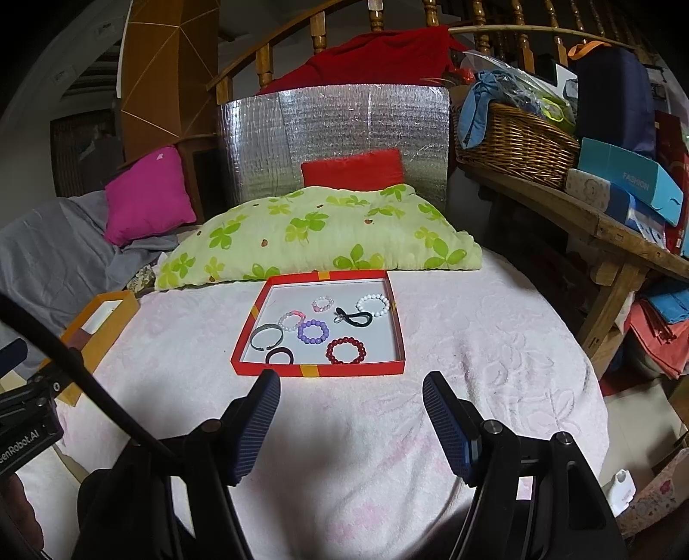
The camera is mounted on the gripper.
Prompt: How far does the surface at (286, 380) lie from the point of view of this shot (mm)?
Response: Approx. 384 millimetres

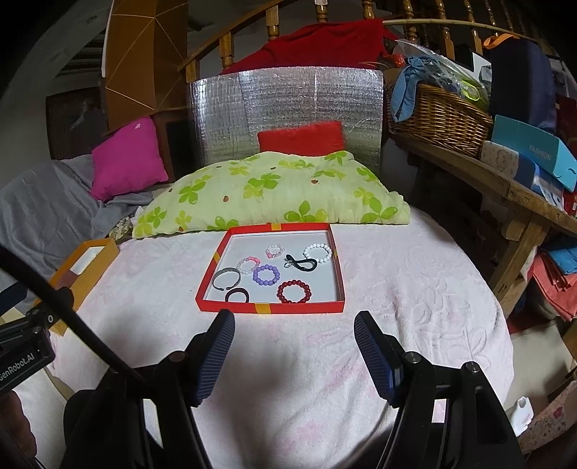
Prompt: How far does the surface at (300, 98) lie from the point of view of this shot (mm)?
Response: Approx. 893 millimetres

